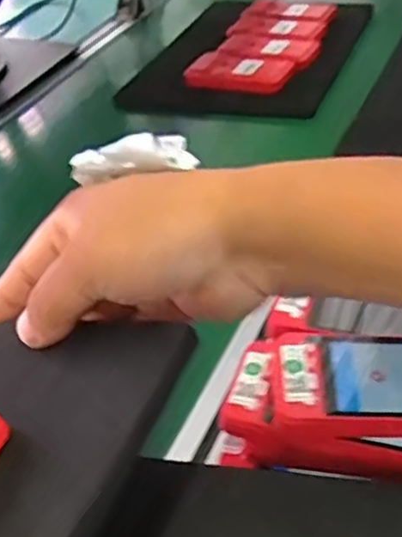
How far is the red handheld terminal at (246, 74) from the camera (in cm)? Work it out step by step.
Opposite edges: (188, 66), (289, 79)
Physical size ≈ 12.1 cm
Size in the image = √((289 − 188)² + (79 − 66)²) = 102 px
Focal length ≈ 670 px
Distance from the camera = focal length × physical size / size in the image = 670 × 12.1 / 102 = 79.5 cm
